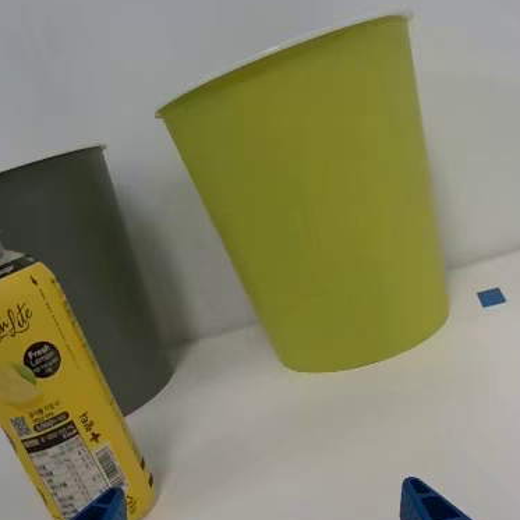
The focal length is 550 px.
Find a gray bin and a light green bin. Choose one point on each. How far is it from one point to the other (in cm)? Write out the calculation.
Gray bin: pixel (71, 216), depth ≈ 44.8 cm
Light green bin: pixel (321, 181), depth ≈ 37.8 cm
Offset in the image plane ≈ 19.8 cm
Depth offset = 44.8 - 37.8 = 7.0 cm
Straight-line distance = √(offset in the image plane² + depth offset²) = √(19.8² + 7.0²) = 21.0 cm
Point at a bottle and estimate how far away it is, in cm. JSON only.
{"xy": [14, 328], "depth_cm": 28.0}
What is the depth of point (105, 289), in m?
0.480
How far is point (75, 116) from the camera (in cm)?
55.9
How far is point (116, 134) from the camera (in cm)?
56.2
